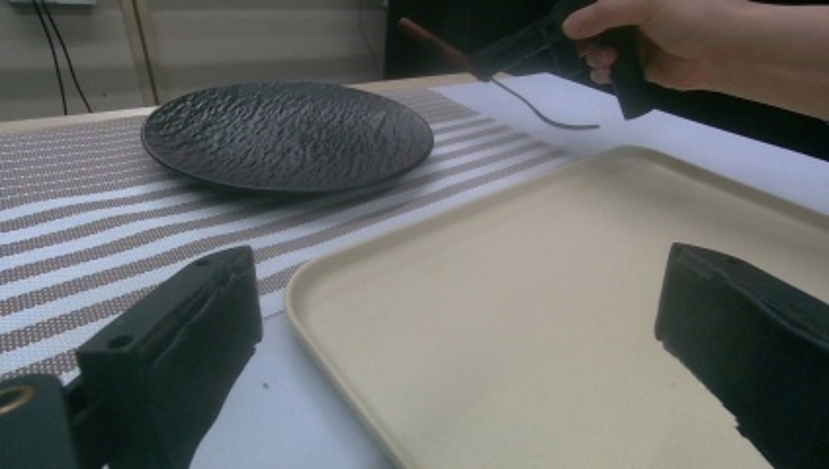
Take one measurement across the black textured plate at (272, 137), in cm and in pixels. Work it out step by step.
Physical span ≈ 20.2 cm
Edge pixels: (143, 137), (433, 137)
Span in pixels = 433 - 143 = 290 px
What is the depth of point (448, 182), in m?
0.326
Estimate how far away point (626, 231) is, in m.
0.293
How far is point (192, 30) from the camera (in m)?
1.302
